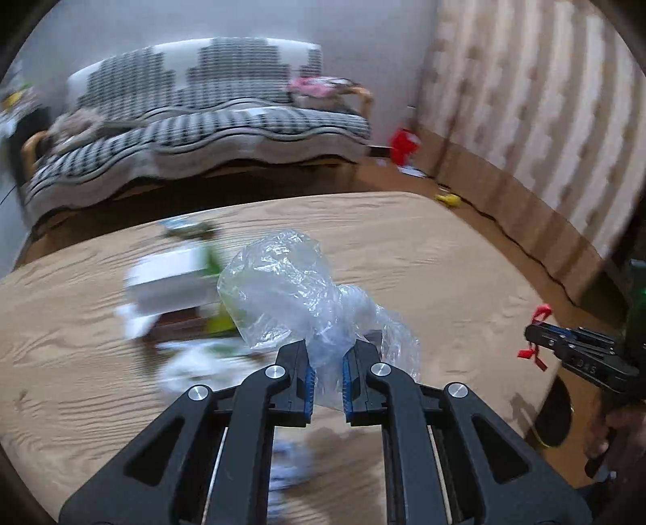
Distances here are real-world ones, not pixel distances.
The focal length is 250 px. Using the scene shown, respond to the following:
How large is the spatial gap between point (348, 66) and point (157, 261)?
1946 millimetres

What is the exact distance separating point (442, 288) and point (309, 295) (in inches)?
12.46

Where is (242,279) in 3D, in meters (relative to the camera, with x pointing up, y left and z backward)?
(-0.007, 0.033, -0.099)

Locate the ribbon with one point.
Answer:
(539, 313)

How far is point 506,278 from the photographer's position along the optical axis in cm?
39.5

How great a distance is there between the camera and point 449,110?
5.281ft

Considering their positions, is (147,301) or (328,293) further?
(147,301)

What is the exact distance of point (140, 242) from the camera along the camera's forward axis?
317mm

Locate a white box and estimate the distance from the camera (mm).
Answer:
[170, 282], 201 mm

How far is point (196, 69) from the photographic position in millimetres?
900

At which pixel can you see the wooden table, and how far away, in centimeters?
(424, 258), 39.5 centimeters

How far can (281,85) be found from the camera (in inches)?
46.41

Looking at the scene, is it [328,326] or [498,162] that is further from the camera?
[498,162]

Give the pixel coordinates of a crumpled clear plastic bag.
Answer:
(283, 286)

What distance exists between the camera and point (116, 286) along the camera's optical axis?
0.250 metres

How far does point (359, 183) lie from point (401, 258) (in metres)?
1.368

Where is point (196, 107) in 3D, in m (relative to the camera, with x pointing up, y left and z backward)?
(0.814, 0.671, -0.997)

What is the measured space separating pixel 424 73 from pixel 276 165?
1864mm

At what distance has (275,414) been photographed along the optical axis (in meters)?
0.060

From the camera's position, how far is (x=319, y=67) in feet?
4.000

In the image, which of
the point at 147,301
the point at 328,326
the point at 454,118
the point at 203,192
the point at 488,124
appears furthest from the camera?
the point at 454,118
